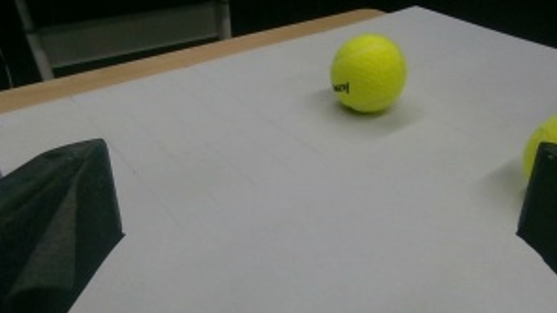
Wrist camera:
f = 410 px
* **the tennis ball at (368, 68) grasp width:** 6.3 centimeters
